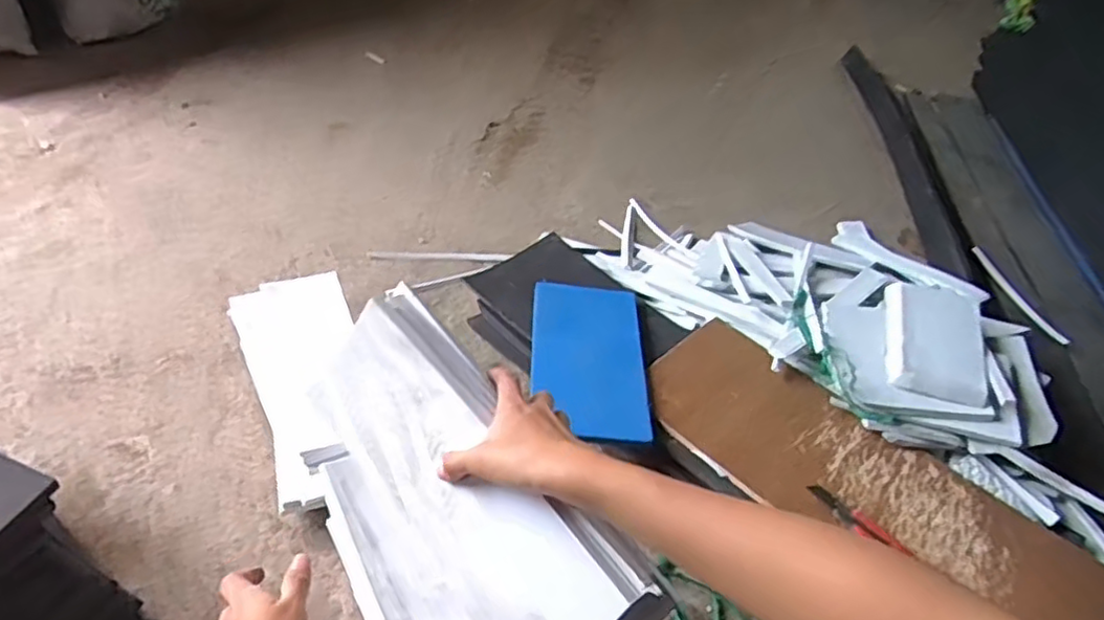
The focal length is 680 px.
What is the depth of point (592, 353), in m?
0.932
